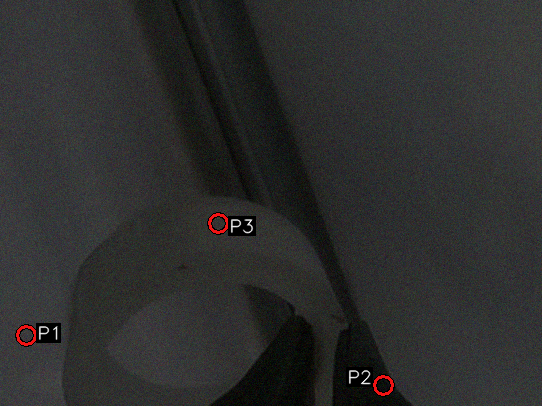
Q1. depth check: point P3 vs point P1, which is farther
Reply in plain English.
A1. Point P1, it's more distant.

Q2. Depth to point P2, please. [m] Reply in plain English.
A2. 0.106 m.

